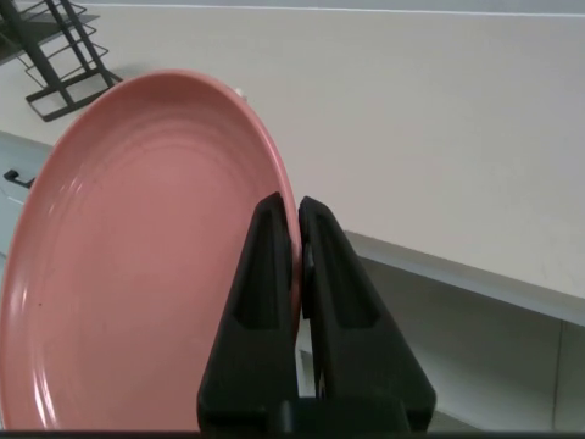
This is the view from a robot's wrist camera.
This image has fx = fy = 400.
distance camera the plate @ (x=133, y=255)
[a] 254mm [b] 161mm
[b]
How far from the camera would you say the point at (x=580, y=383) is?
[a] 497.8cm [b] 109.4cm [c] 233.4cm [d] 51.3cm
[d]
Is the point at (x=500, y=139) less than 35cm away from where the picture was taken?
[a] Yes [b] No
[b]
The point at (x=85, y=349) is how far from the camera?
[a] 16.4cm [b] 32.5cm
[a]
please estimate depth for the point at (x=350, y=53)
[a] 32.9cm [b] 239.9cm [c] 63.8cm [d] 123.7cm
[c]
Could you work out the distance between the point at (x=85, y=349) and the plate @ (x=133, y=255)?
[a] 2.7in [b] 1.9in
[b]
